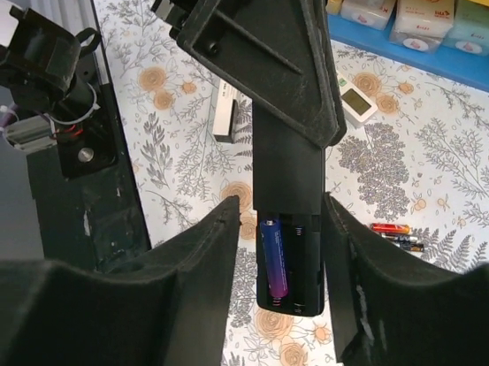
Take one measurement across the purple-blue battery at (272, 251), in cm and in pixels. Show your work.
Actual size ≈ 4.3 cm
Edge pixels: (269, 220), (279, 299)
Apparent size = √((279 − 269)² + (299 − 220)²) = 80 px
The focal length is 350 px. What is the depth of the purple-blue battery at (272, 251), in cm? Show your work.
Distance from the camera = focal length × actual size ÷ apparent size = 350 × 4.3 ÷ 80 = 18.8 cm
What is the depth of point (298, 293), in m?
0.181
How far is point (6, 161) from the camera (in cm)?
45.2
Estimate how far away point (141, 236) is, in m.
0.417
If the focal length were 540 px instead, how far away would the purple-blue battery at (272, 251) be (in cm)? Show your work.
Distance from the camera = focal length × actual size ÷ apparent size = 540 × 4.3 ÷ 80 = 29.0 cm
